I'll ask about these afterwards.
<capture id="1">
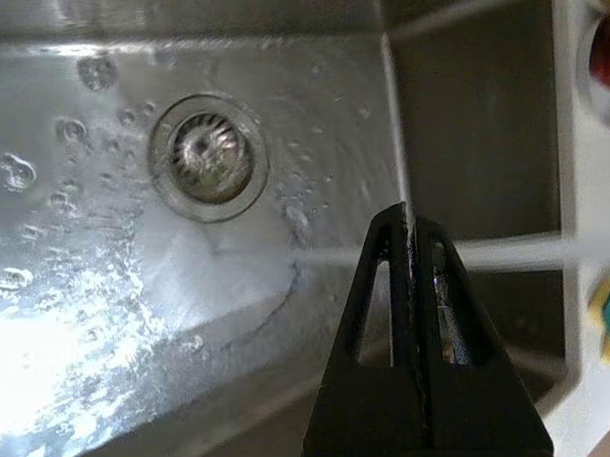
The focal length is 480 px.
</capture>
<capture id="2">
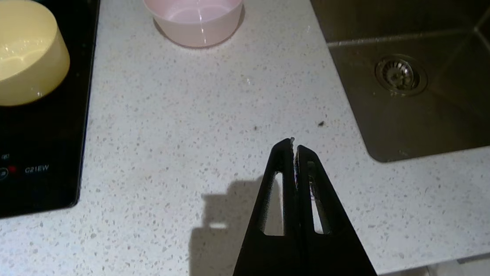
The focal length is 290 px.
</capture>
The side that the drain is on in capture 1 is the left.
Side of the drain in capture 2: right.
